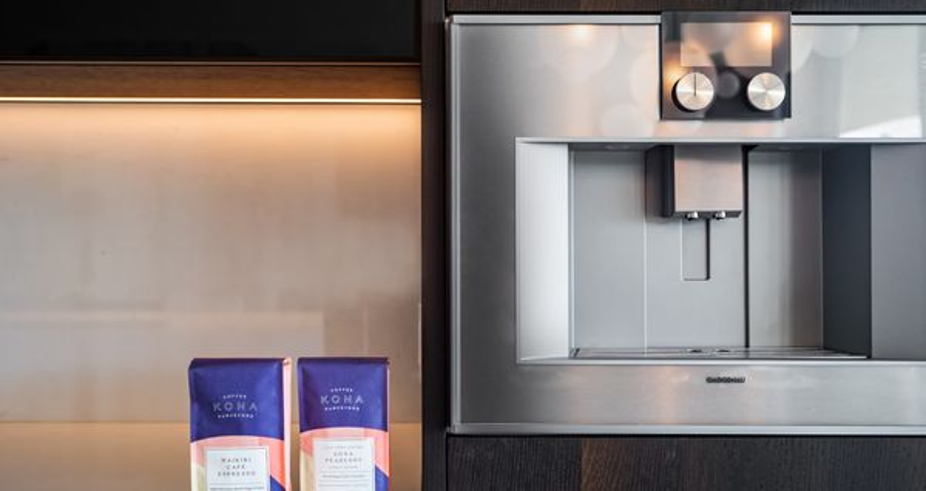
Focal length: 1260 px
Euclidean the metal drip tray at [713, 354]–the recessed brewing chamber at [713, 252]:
12 centimetres.
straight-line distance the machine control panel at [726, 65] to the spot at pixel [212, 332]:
79 centimetres.
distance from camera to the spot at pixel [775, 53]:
129 centimetres.
